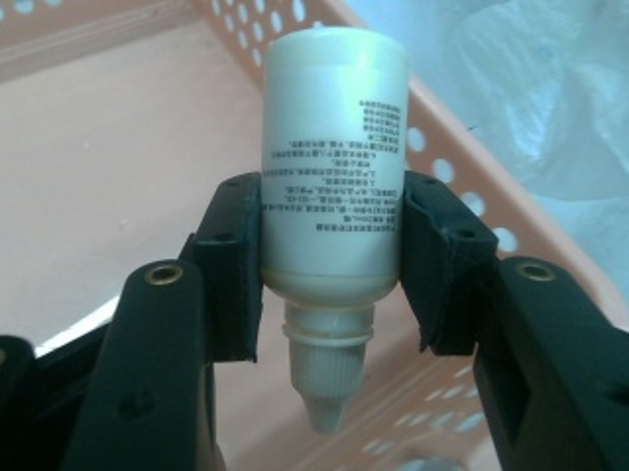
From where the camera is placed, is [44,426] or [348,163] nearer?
[44,426]

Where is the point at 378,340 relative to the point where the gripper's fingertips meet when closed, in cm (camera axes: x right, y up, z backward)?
(2.5, -5.0, -7.8)

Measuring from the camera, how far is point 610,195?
23.6cm

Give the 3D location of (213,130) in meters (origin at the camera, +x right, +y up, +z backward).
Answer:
(-0.053, 0.055, -0.224)

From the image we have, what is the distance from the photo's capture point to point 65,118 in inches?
8.55

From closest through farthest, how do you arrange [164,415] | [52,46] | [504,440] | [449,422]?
[164,415] < [504,440] < [449,422] < [52,46]

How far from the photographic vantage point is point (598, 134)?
0.829 ft

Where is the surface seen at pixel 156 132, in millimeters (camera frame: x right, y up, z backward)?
(-82, 54, -219)

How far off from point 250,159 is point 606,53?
0.805ft

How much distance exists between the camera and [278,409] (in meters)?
0.170

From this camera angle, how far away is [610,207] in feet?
0.762

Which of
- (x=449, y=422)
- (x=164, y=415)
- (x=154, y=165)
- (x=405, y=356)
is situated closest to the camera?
(x=164, y=415)

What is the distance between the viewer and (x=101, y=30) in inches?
9.56

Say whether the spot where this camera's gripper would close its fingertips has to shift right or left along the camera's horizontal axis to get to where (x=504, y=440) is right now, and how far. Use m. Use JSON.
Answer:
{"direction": "right", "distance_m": 0.028}

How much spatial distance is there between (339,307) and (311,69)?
49 millimetres

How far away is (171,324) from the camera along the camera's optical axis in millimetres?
61

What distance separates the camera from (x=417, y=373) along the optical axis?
0.591 feet

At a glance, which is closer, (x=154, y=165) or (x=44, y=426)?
(x=44, y=426)

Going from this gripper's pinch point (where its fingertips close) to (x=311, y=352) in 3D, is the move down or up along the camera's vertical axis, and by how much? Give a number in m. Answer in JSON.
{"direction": "down", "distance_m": 0.031}

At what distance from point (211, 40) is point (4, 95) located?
0.114 m

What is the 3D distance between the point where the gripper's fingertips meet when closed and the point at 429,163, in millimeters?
59

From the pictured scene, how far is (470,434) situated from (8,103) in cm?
25.6

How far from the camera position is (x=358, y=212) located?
0.080 m

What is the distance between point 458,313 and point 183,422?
1.90 inches

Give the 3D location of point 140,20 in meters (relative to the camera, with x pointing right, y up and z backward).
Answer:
(-0.103, 0.128, -0.250)

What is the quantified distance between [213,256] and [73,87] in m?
0.207

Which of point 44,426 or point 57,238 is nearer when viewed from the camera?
point 44,426
